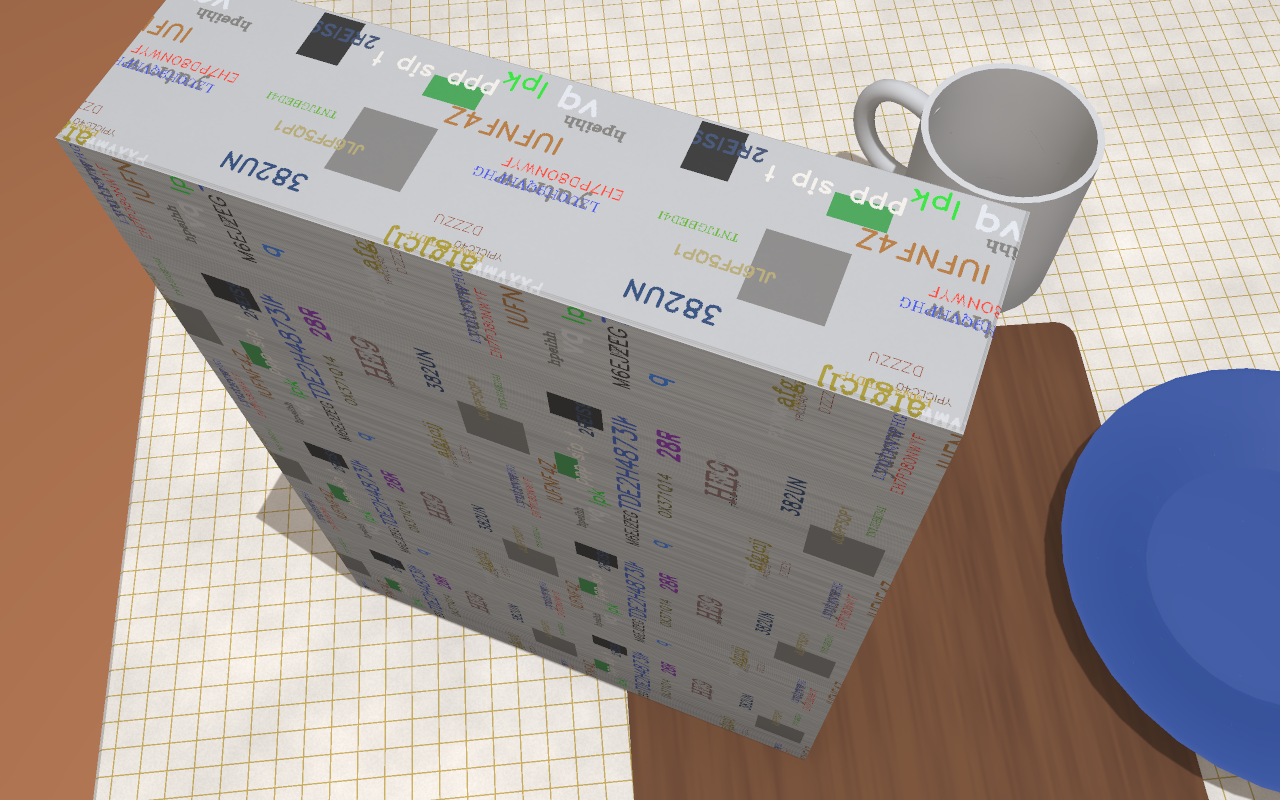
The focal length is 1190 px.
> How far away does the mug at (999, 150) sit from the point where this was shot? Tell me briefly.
The mug at (999, 150) appears at a camera distance of 22.0in.
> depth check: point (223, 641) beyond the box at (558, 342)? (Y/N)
Y
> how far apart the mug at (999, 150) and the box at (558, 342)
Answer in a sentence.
The distance from the mug at (999, 150) to the box at (558, 342) is 15.1in.
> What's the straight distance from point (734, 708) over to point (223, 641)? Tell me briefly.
Straight-line distance, point (734, 708) to point (223, 641): 8.4in.
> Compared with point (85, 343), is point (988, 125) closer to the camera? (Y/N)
Y
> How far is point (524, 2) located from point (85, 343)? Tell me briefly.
The straight-line distance between point (524, 2) and point (85, 343) is 40.9in.
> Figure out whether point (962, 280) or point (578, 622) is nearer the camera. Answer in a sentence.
Point (578, 622) and point (962, 280) differ in depth, and the closer of them is point (962, 280).
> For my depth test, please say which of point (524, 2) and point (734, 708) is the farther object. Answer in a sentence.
In terms of distance to the camera, between point (524, 2) and point (734, 708) the larger belongs to point (524, 2).
